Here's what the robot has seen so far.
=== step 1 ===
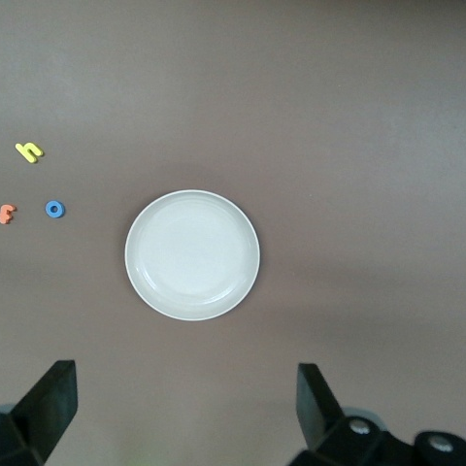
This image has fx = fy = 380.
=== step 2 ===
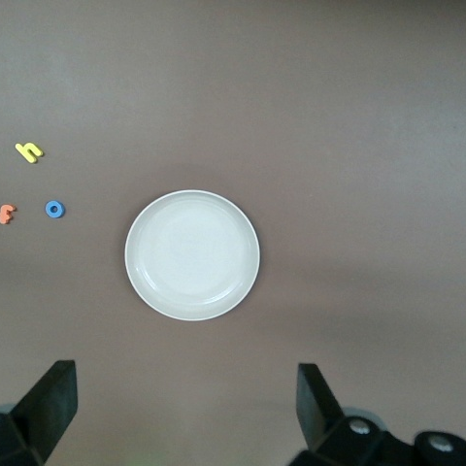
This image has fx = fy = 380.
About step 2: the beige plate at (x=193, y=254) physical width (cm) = 20
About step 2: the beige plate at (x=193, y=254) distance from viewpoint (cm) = 57
